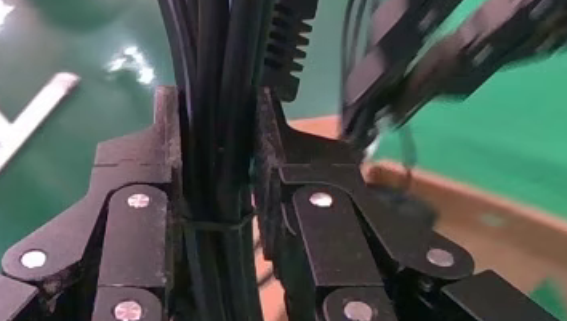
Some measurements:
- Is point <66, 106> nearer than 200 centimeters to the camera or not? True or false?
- True
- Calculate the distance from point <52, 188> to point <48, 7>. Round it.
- Approx. 62 centimeters
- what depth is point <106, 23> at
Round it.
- Approx. 176 centimeters
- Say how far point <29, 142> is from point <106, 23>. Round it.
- Approx. 39 centimeters
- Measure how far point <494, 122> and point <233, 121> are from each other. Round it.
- Approx. 47 centimeters
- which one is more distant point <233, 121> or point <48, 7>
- Point <48, 7>
